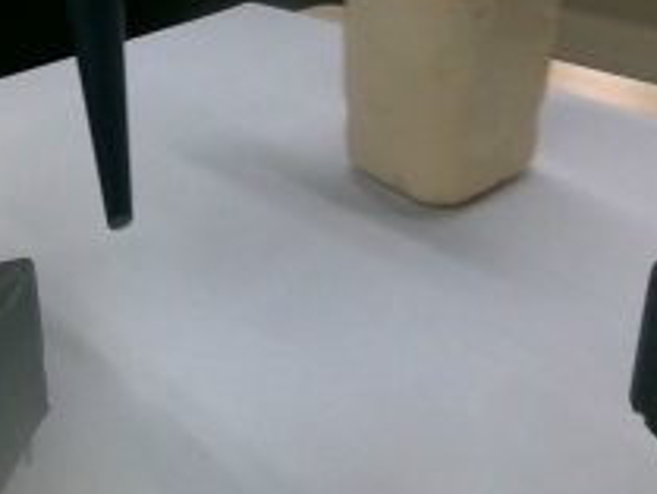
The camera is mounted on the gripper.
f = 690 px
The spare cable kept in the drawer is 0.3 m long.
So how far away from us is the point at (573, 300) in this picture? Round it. 11 inches
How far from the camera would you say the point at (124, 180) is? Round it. 9 inches
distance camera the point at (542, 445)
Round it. 9 inches
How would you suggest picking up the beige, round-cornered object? Grip it gently by opposite sides
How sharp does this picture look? Soft and slightly blurry
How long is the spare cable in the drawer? The spare cable is 0.3 m long.
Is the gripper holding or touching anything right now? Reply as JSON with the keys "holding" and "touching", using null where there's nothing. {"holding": null, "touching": null}
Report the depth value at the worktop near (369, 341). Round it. 11 inches
